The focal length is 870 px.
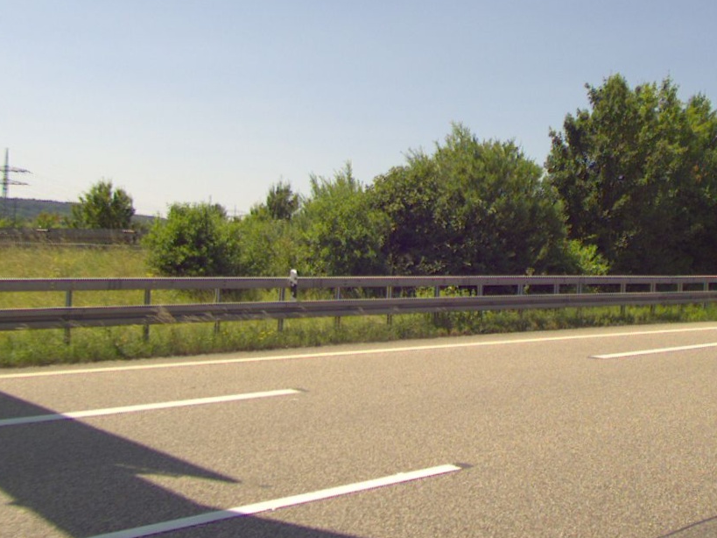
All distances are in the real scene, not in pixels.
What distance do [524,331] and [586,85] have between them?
512 inches

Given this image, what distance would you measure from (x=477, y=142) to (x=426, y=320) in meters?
7.31

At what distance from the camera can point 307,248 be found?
2103 cm

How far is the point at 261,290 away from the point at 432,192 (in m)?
5.83

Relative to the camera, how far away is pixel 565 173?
28.0 metres

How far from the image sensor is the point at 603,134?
2782 centimetres

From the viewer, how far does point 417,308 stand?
58.3ft

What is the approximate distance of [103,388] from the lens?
34.2 ft

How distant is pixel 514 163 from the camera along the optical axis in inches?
899

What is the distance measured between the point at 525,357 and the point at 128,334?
6.59m

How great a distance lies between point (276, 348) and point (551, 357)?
15.3 feet

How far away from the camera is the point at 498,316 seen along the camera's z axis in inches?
763

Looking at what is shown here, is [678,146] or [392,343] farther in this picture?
[678,146]

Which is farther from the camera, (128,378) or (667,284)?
(667,284)

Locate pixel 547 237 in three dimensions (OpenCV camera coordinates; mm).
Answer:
(5359, -851, 24398)

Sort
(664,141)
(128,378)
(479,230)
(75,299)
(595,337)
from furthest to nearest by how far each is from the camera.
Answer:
(664,141), (479,230), (595,337), (75,299), (128,378)

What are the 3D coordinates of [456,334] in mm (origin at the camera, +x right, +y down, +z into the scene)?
(2062, 1299, 18051)

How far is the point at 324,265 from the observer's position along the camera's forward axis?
67.7 ft

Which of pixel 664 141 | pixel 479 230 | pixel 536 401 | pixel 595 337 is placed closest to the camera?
pixel 536 401

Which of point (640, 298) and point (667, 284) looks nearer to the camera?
point (640, 298)

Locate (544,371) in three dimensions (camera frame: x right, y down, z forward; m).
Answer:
(2.60, 1.37, 12.02)

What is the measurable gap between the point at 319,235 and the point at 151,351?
24.9ft

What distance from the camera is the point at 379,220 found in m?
21.0
